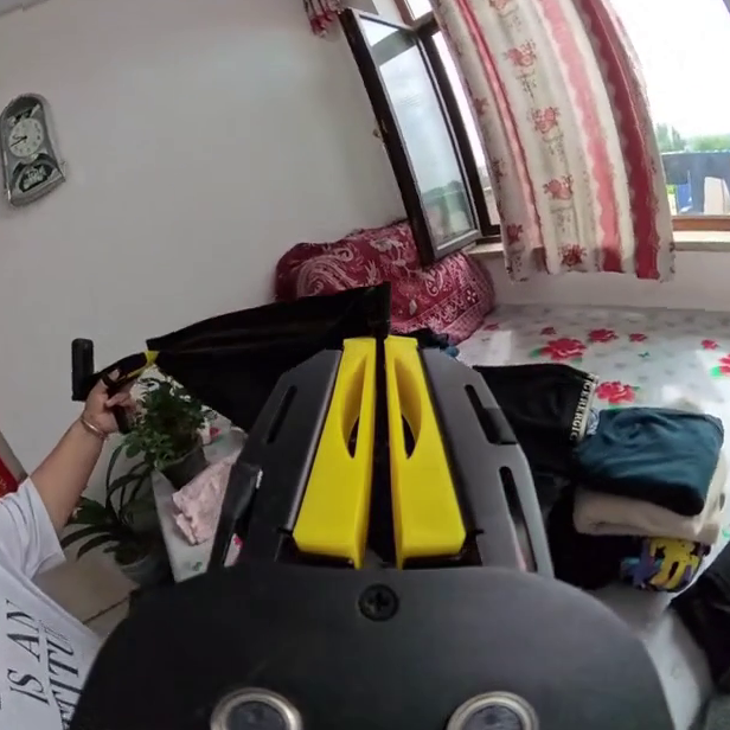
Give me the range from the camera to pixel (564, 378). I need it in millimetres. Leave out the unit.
653
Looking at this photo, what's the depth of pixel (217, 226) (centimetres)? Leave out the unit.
151.0
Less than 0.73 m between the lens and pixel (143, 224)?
No.
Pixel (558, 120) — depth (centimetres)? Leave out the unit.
115.0
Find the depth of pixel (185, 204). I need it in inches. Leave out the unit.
54.6
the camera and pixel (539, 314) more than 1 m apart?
Yes.
